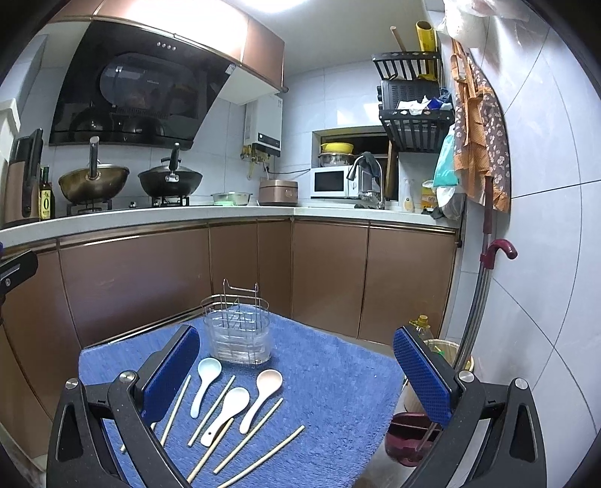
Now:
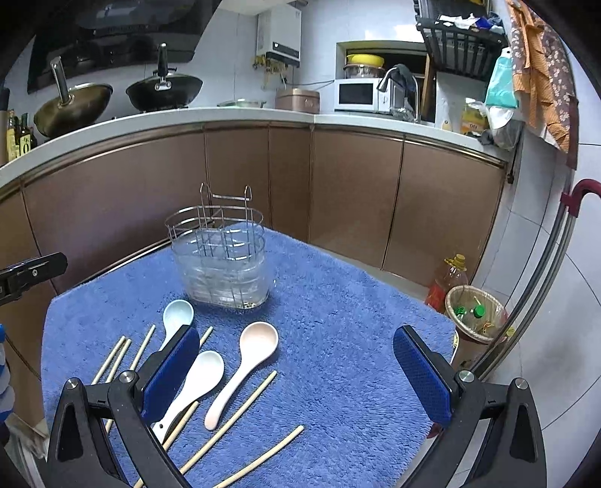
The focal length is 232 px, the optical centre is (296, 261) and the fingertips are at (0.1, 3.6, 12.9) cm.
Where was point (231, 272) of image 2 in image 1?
[249, 339]
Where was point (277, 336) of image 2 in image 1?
[281, 377]
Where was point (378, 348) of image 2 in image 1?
[348, 382]
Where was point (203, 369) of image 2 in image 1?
[235, 398]
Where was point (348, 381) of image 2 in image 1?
[329, 401]
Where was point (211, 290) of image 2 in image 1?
[233, 351]
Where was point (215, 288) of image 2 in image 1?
[236, 350]
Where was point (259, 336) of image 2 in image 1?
[269, 378]
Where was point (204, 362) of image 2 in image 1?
[235, 394]
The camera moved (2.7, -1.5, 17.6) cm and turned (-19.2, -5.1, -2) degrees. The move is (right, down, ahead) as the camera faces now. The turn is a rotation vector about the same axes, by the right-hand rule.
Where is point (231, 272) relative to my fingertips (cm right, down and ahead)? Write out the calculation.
Match in image 1: (249, 339)
Lens distortion: too large to triangulate
Depth by eye ≈ 29.3 cm
Right of the camera ≈ -8.5 cm
Down from the camera ≈ 1.5 cm
Offset = (right, down, depth) - fingertips = (-8.5, 1.5, 29.3) - (0.1, 3.6, 12.9) = (-8.6, -2.1, 16.4) cm
Is that point where the fingertips would close? no
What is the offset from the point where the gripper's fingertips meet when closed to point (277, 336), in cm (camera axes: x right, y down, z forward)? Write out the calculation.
Match in image 1: (281, 377)
Lens distortion: too large to triangulate
Depth by eye ≈ 26.6 cm
Right of the camera ≈ -2.4 cm
Down from the camera ≈ 8.9 cm
Offset = (right, down, depth) - fingertips = (-2.4, 8.9, 26.6) - (0.1, 3.6, 12.9) = (-2.5, 5.3, 13.7) cm
Is that point where the fingertips would close? no
